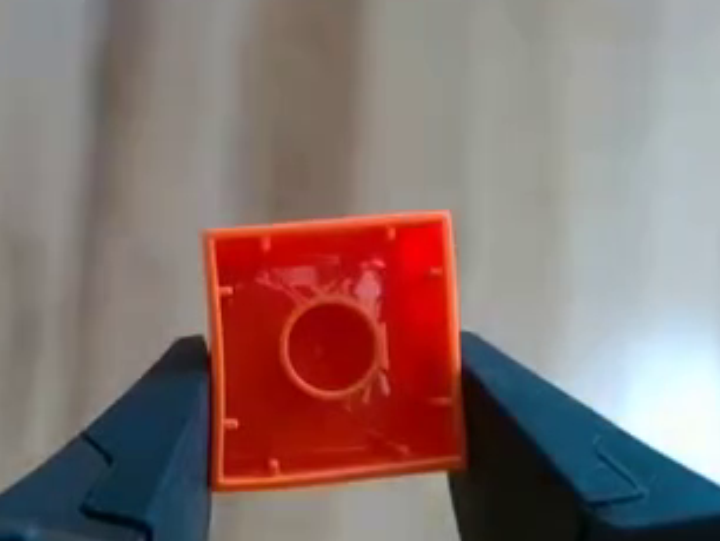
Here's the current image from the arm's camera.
Q1. Test: the small orange-red block width greater than 2cm?
A1. Yes.

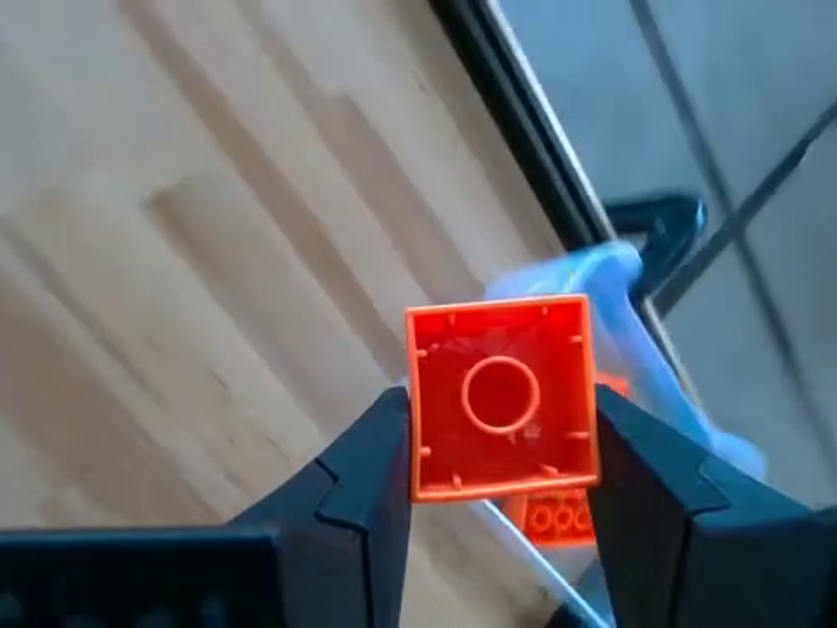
Q2. Test: the orange block @ column 501, row 351 width greater than 2cm?
A2. Yes.

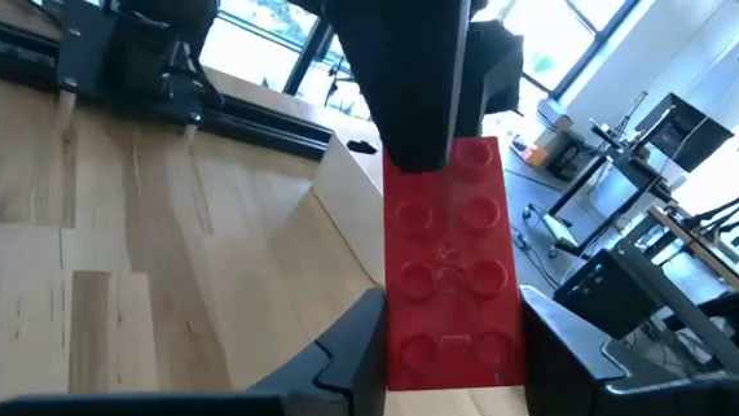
Q3. Test: the red block width greater than 6cm?
A3. No.

